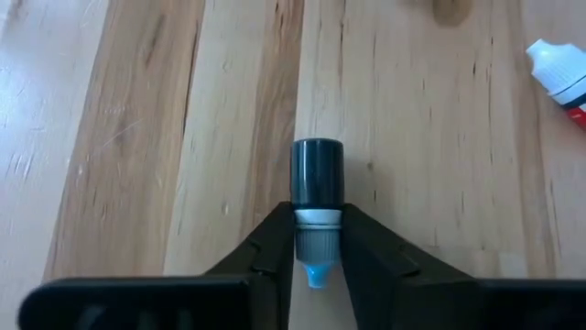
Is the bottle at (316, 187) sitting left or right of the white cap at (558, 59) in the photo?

Left

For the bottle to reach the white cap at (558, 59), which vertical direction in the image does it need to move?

Up

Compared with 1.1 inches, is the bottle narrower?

Yes

